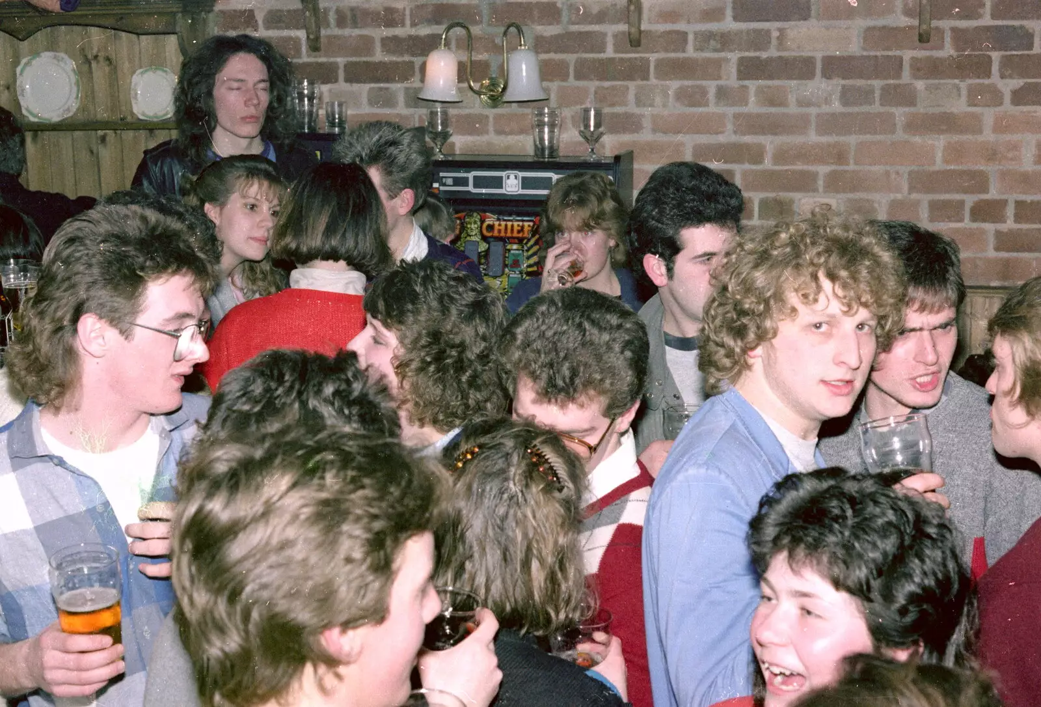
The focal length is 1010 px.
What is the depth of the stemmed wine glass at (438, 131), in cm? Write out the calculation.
Opposite edges: (435, 107), (441, 156)
Real span ≈ 24.2 cm
Apparent span = sqrt((441 - 435)^2 + (156 - 107)^2) = 49 px
Depth = focal length * real span / apparent span = 1010 * 24.2 / 49 = 498.8 cm
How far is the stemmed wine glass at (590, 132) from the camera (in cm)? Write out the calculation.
Opposite edges: (596, 107), (589, 158)
Real span ≈ 24.6 cm
Apparent span = sqrt((596 - 589)^2 + (158 - 107)^2) = 51 px
Depth = focal length * real span / apparent span = 1010 * 24.6 / 51 = 487.2 cm
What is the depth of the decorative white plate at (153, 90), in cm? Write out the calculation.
Opposite edges: (153, 66), (153, 121)
Real span ≈ 29.7 cm
Apparent span = 121 - 66 = 55 px
Depth = focal length * real span / apparent span = 1010 * 29.7 / 55 = 545.4 cm
